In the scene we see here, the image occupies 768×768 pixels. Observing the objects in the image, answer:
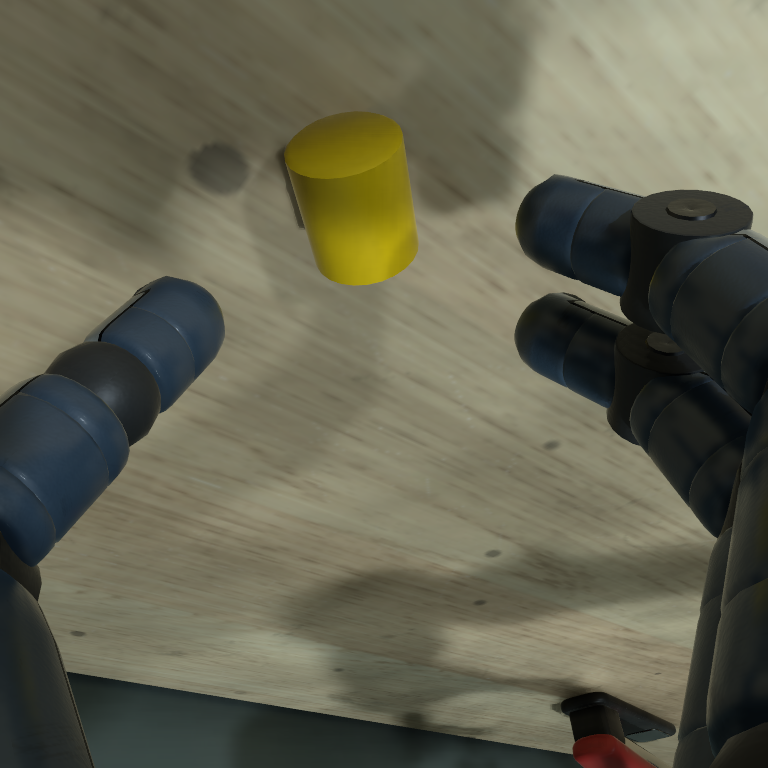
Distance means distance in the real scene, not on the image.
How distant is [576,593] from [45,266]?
29.5 centimetres

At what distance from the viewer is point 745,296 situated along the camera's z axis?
0.262 feet

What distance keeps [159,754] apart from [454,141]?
40.8 centimetres

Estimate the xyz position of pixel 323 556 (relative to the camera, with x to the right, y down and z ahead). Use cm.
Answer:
(-2.7, 7.8, 30.7)

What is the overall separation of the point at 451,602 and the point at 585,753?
212 mm

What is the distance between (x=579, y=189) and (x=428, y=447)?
151 millimetres

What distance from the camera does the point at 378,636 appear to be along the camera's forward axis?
38.4 cm

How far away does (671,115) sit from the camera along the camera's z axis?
0.506 feet

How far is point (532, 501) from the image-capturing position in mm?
280

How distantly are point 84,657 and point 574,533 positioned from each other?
0.28 m

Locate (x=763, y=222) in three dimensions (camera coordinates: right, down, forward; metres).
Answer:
(0.100, -0.043, 0.179)

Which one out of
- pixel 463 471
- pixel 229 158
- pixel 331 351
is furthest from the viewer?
pixel 463 471

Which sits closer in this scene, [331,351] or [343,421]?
[331,351]

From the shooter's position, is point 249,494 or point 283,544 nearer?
point 249,494

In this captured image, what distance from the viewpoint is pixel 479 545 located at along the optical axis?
307 mm

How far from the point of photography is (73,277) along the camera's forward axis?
0.18 metres

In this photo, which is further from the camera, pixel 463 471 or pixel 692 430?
pixel 463 471

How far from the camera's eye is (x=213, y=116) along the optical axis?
148 millimetres

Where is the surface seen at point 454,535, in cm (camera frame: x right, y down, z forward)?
(3.1, 6.7, 29.9)

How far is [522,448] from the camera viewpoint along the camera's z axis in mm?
251

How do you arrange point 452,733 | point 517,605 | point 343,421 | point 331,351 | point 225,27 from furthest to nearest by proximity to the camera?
point 452,733 > point 517,605 > point 343,421 > point 331,351 > point 225,27

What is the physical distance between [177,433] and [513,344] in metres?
0.12

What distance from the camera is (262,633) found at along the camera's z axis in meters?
0.37
